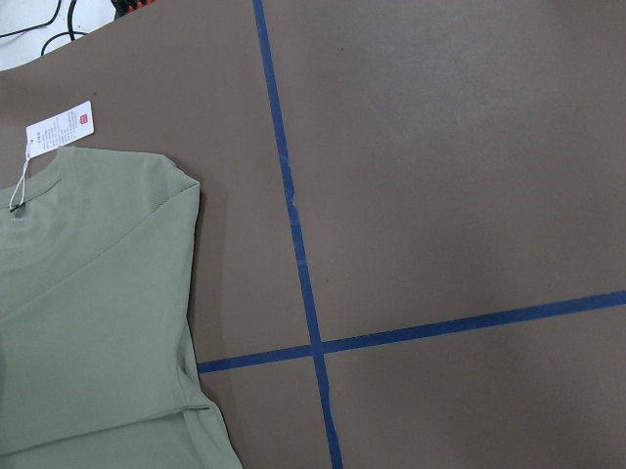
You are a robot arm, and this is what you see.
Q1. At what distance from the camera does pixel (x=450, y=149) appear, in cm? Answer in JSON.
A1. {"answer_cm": 38.0}

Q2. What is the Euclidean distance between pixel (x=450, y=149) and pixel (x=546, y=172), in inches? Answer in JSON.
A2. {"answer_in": 3.0}

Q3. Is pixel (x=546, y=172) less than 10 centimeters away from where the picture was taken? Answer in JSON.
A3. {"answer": false}

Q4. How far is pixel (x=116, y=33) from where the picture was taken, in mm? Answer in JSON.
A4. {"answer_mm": 519}

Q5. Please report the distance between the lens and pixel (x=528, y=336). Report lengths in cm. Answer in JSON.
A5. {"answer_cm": 34.6}

